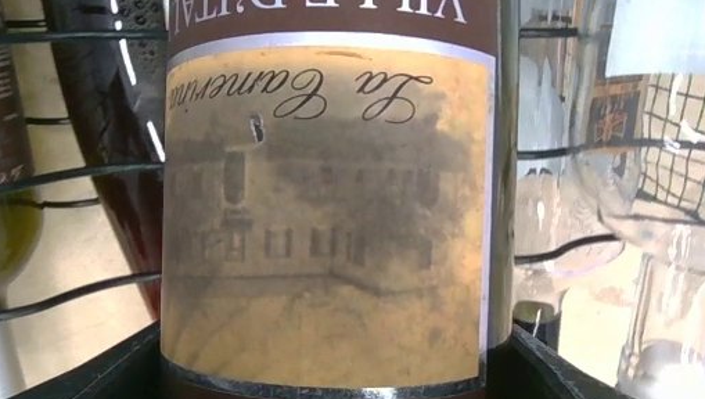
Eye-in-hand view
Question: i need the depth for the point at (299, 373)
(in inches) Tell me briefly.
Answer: Looking through the camera, the point at (299, 373) is about 3.8in away.

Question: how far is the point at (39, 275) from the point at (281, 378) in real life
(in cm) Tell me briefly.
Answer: The distance separating the point at (281, 378) and the point at (39, 275) is roughly 26.7cm.

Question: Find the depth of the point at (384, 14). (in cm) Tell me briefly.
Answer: The camera is separated from the point at (384, 14) by 10.3cm.

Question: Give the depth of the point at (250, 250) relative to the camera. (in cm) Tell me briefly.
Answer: The z-distance from the camera to the point at (250, 250) is 10.0cm.

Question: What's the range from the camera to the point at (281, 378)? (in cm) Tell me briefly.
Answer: The camera sees the point at (281, 378) at a depth of 9.6cm.

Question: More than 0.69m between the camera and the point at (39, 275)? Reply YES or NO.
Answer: NO.

